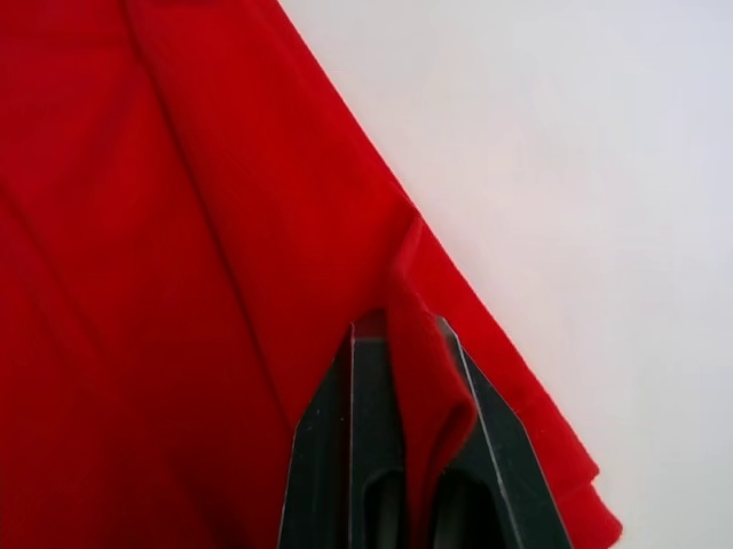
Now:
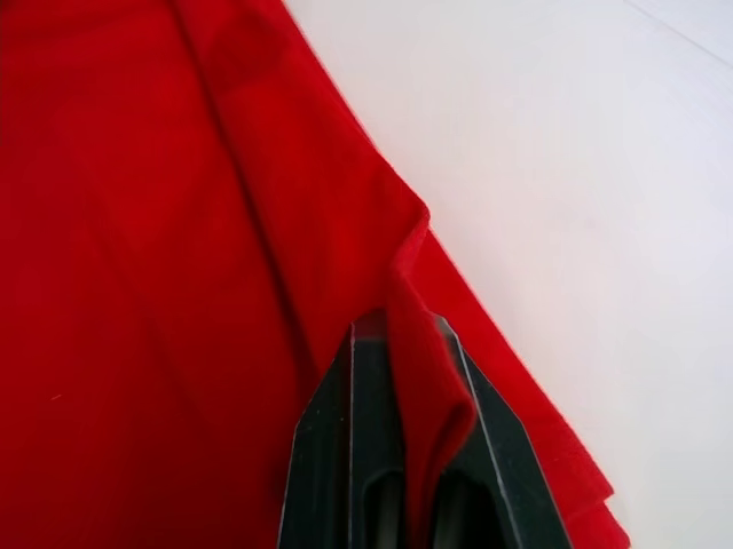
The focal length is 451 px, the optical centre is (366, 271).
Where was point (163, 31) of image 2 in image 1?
out of view
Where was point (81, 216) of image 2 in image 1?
out of view
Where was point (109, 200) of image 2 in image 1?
out of view
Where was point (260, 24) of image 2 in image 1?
out of view
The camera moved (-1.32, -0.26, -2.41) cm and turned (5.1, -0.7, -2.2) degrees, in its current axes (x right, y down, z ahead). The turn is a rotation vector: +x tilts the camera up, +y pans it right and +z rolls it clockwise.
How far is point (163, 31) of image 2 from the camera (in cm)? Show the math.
Same point in image 1: out of view, so can't triangulate
Estimated depth ≈ 17.6 cm
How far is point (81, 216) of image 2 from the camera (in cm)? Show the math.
Same point in image 1: out of view, so can't triangulate
Estimated depth ≈ 12.3 cm
